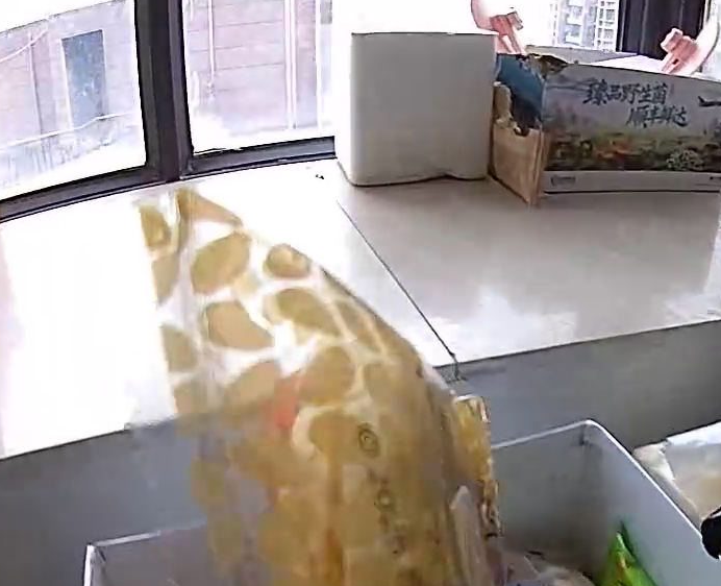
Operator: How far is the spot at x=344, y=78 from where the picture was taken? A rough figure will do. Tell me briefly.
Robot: Along the camera's viewing axis, the spot at x=344, y=78 is 70 cm out.
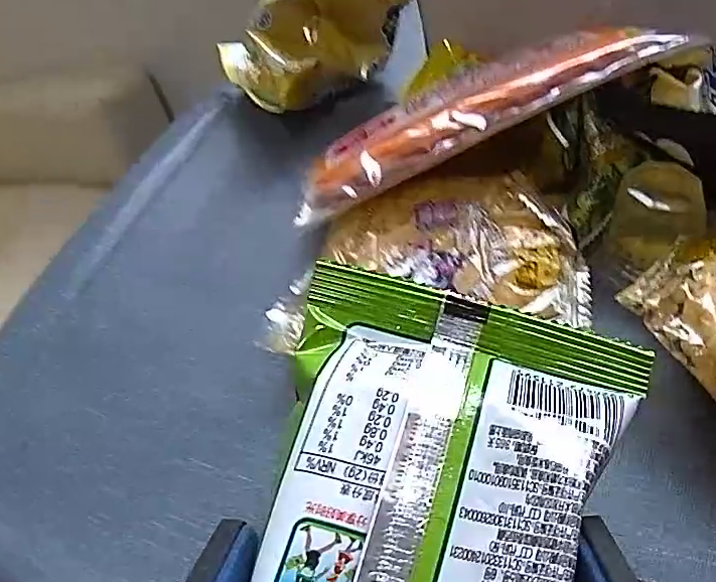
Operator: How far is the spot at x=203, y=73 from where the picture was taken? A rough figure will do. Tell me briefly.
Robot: Along the camera's viewing axis, the spot at x=203, y=73 is 76 cm out.
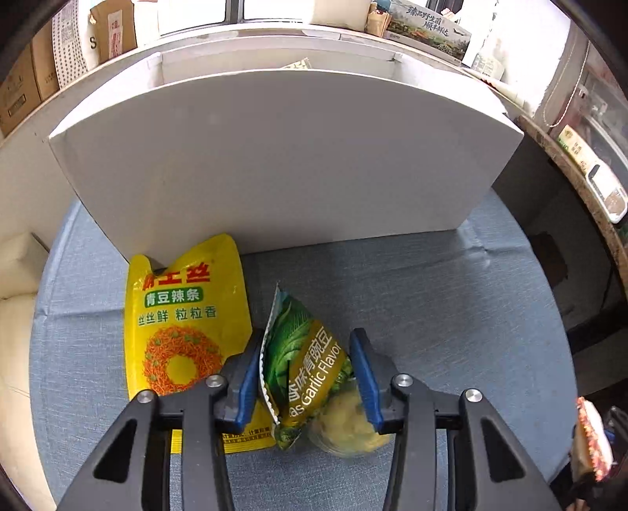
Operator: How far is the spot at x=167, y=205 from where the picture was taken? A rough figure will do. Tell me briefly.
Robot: Along the camera's viewing axis, the spot at x=167, y=205 is 11 cm out.
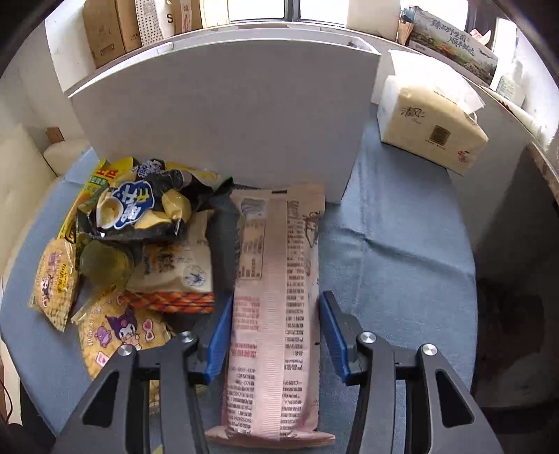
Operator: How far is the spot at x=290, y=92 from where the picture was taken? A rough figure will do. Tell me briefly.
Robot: Along the camera's viewing axis, the spot at x=290, y=92 is 10 cm out.
